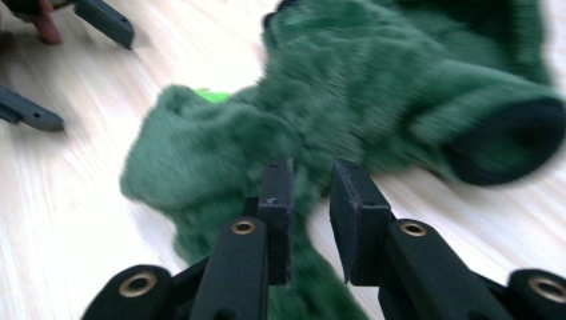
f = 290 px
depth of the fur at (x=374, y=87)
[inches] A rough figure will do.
5 inches

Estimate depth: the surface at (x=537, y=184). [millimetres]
151 millimetres

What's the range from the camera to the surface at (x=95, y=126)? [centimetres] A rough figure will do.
19 centimetres

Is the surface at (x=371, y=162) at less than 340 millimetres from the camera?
yes

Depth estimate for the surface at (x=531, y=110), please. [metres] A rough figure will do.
0.11 metres

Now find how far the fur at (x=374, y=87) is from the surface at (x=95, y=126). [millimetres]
178 millimetres

